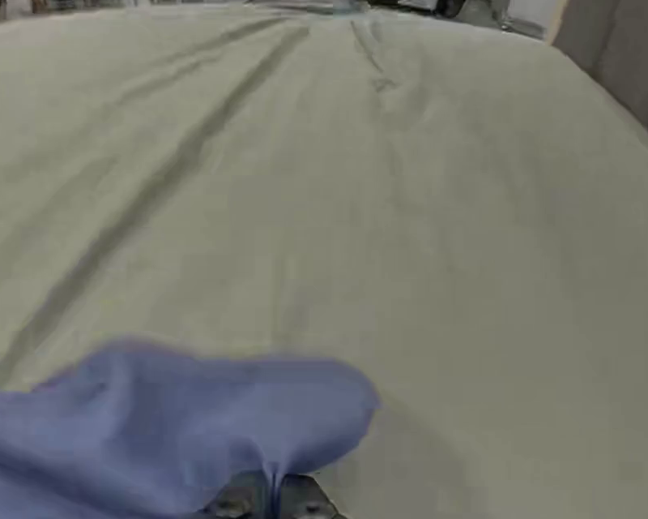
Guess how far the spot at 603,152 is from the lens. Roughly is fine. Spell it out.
forty-six centimetres
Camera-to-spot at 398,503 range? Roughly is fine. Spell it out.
twenty centimetres
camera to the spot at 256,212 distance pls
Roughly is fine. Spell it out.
thirty-two centimetres
